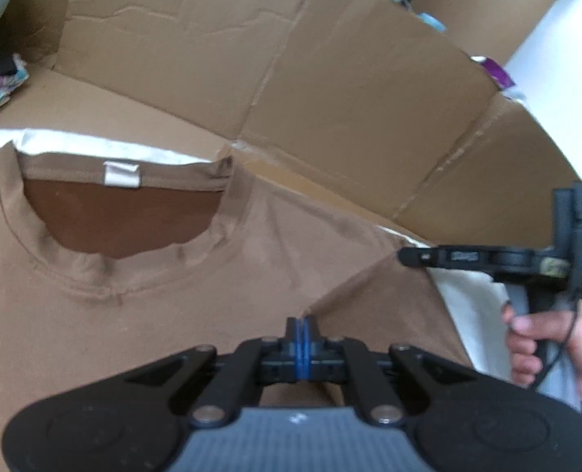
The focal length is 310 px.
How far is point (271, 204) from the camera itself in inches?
8.28

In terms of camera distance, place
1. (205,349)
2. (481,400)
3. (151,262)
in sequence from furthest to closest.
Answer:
(151,262) → (205,349) → (481,400)

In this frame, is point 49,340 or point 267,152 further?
point 267,152

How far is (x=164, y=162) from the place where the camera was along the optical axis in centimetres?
21.3

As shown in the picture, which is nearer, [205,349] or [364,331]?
[205,349]

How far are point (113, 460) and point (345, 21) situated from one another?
0.306 m

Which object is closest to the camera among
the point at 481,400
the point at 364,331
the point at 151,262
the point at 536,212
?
the point at 481,400

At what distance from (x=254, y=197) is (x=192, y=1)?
216 mm

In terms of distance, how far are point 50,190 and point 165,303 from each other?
101 mm

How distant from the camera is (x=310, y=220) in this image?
0.219 m

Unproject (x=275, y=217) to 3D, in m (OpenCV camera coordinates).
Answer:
(-0.010, -0.013, 0.204)

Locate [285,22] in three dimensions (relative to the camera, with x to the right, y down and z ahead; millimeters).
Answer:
(-6, -197, 225)

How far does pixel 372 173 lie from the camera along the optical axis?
1.012ft

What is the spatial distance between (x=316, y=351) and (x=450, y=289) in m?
0.215

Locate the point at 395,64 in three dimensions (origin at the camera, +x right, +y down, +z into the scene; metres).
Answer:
(0.095, -0.160, 0.233)

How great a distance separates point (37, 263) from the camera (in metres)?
0.107

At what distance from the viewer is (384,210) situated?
1.079ft

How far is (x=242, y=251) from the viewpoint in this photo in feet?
0.581

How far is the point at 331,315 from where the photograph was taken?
17.8 centimetres

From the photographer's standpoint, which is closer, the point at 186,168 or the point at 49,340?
the point at 49,340

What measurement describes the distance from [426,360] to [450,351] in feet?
0.542

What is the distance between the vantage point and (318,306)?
0.175m

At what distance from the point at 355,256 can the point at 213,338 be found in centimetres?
12.3
